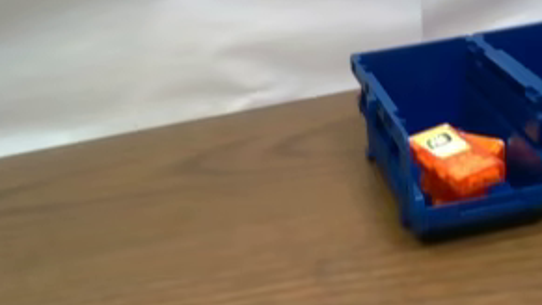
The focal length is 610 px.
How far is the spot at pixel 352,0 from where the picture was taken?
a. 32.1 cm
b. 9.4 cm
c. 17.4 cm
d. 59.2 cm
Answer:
d
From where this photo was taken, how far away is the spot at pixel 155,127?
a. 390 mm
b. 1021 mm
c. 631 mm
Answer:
c
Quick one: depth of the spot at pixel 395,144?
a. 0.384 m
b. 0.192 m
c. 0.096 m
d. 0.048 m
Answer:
a
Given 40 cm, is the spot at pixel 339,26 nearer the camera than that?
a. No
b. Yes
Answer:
a
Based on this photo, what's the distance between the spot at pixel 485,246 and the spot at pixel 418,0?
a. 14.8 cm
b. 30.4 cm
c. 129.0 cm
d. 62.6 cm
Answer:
b
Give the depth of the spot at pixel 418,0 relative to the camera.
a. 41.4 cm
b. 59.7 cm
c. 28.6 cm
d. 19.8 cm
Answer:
b
